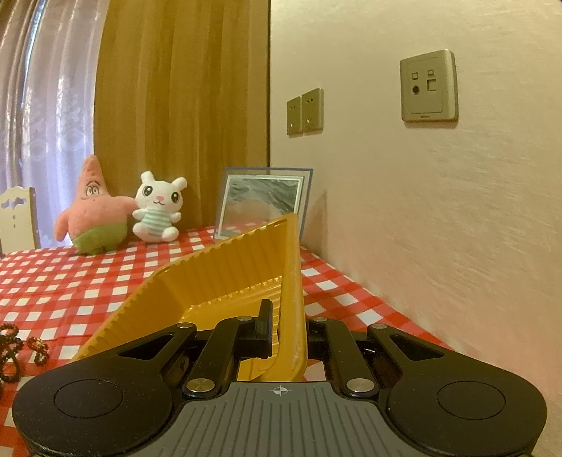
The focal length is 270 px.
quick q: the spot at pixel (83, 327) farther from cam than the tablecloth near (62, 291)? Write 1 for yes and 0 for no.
0

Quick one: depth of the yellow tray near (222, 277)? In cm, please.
It's 31.1cm away.

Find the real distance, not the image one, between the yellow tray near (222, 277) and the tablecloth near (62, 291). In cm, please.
Somewhere around 34.5cm.

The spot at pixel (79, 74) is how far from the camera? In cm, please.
The camera is 110.5cm from the spot at pixel (79, 74).

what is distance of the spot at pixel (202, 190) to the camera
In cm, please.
That's 74.5cm.

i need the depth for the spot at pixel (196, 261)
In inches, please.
Roughly 12.2in.

